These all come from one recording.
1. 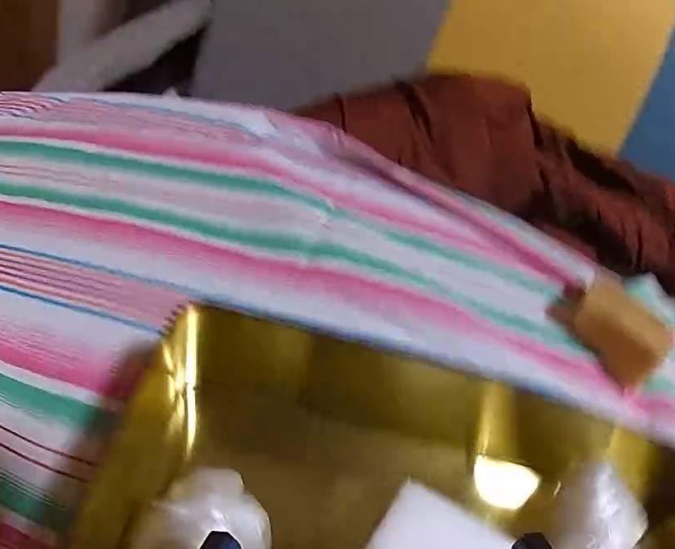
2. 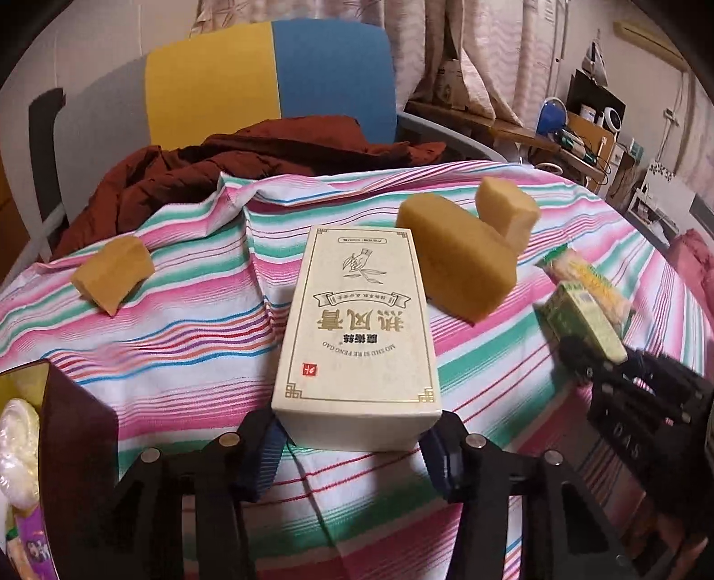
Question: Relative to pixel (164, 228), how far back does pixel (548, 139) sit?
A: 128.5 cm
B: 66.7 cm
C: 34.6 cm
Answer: B

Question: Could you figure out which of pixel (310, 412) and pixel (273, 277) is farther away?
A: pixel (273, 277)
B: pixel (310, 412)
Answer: A

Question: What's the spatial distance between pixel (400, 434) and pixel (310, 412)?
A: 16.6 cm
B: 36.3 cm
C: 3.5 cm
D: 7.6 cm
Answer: C

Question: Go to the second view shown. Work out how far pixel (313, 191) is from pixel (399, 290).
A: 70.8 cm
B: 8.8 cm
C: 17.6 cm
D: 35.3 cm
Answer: C

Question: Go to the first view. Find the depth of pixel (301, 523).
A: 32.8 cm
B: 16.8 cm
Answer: B

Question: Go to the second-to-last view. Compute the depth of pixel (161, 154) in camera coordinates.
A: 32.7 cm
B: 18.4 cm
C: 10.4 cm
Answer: A

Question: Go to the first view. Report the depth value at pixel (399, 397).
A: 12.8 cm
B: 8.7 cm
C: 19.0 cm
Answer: C

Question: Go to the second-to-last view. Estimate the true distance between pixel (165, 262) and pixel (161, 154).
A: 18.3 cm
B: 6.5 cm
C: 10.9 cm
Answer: C

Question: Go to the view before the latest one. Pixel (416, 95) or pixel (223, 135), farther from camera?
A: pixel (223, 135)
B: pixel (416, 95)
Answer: B

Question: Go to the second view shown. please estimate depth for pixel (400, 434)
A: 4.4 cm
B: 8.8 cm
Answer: B

